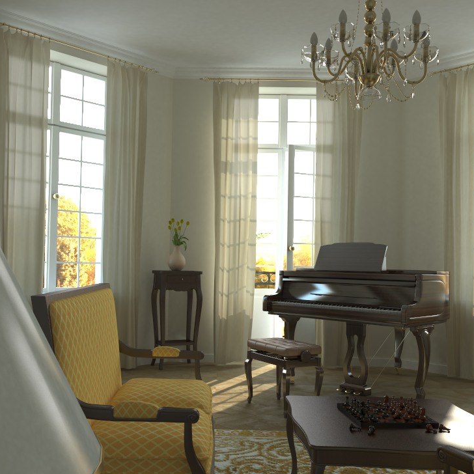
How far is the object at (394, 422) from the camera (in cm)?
278.2
